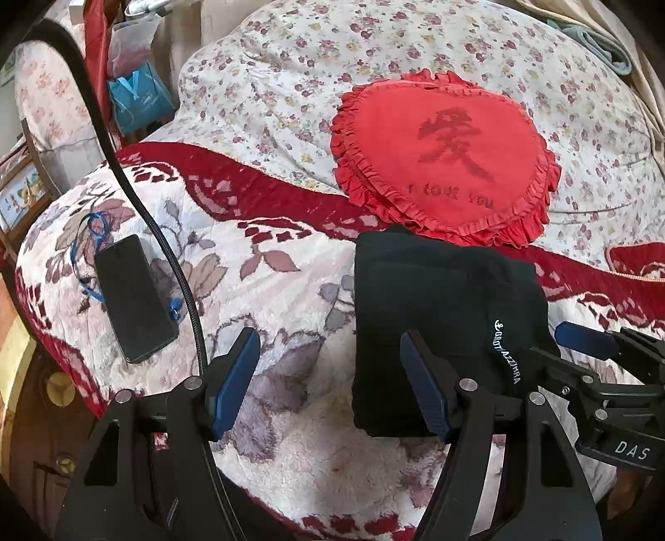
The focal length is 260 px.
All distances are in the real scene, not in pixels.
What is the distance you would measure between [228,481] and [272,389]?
0.320ft

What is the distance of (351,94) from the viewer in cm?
42.5

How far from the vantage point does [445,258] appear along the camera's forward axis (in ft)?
0.73

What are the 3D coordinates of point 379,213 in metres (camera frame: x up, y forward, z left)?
(0.086, 0.363, -0.073)

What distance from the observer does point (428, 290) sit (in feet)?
0.68

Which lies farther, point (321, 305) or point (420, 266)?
point (321, 305)

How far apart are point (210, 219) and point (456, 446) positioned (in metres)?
0.41

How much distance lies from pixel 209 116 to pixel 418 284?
0.69m

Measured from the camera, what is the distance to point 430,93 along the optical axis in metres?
0.33

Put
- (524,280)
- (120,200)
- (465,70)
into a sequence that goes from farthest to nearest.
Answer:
(465,70) > (120,200) > (524,280)

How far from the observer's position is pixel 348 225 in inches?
13.97

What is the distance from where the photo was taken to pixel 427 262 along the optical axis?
0.22m

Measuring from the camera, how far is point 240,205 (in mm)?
401

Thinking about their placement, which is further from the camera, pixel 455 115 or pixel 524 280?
pixel 455 115

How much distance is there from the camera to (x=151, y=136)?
583 mm

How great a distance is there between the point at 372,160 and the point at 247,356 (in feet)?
1.14

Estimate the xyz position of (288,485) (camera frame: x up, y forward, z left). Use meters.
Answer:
(-0.171, 0.151, 0.033)

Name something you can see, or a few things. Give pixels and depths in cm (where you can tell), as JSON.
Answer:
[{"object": "black cable", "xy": [137, 200]}, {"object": "blanket", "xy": [291, 291], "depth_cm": 27.1}, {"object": "black phone", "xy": [135, 298], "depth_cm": 24.0}, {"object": "floral quilt", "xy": [291, 75], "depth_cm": 47.8}, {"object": "red heart-shaped frilled cushion", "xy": [449, 162], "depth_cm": 32.0}, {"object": "black pants", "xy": [441, 316], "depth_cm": 19.4}]
